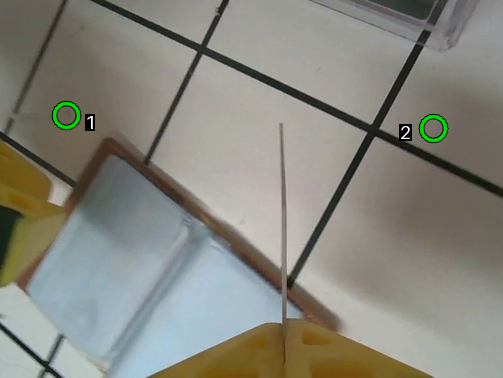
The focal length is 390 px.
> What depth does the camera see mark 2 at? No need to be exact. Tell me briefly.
Relative to the camera, mark 2 sits at a depth of 17 cm.
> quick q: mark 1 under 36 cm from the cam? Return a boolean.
true
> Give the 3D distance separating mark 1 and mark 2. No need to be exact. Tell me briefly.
Straight-line distance, mark 1 to mark 2: 20 cm.
